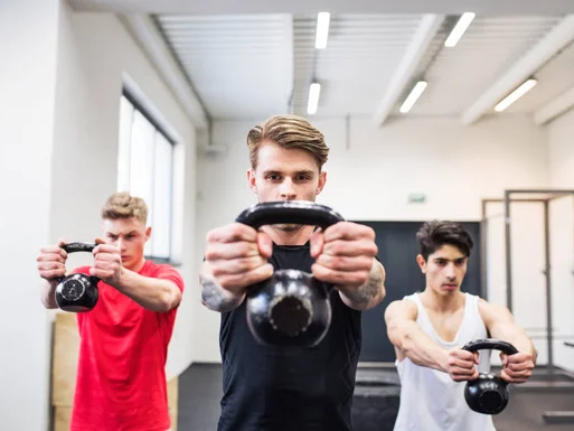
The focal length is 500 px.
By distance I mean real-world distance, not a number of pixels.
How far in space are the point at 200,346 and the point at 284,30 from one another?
493 centimetres

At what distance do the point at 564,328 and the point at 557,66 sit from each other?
3.70 meters

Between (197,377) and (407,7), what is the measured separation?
5.31 metres

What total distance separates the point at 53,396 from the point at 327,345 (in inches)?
95.0

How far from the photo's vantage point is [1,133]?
2.96 metres

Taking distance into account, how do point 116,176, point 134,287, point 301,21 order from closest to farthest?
point 134,287, point 116,176, point 301,21

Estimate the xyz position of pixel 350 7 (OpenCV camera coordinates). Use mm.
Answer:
(445, -1452, 3510)

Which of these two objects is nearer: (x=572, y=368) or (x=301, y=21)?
(x=301, y=21)

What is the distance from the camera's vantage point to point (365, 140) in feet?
26.1

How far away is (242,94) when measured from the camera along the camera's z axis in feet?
22.8

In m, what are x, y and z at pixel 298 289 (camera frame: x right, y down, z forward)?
(0.02, 0.12, 0.81)

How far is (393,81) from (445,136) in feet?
6.41

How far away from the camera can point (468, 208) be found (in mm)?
7695

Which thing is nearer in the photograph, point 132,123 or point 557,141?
point 132,123

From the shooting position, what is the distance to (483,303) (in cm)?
221

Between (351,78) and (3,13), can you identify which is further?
(351,78)

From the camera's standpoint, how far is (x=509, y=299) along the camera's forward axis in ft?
18.3

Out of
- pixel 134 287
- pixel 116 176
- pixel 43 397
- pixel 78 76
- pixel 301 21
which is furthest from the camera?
pixel 301 21

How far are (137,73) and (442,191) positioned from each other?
16.1 ft

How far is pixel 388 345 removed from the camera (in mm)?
7474

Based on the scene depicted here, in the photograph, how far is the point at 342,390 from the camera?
3.57 feet

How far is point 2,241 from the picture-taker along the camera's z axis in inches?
114

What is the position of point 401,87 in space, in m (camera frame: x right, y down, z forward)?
(1.44, -1.60, 6.33)
